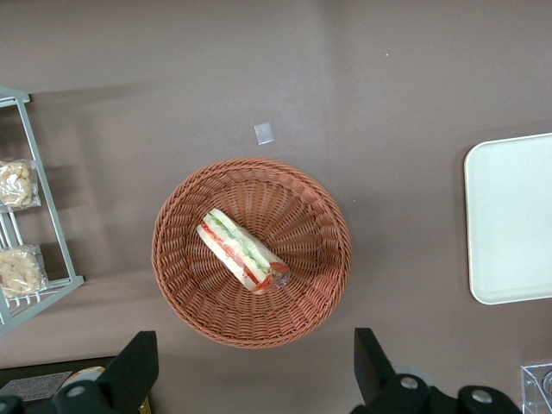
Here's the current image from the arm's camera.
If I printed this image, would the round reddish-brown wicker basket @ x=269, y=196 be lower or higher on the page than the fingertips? higher
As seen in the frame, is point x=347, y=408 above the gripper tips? no
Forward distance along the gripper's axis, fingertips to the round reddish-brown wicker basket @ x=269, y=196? 36.8 cm
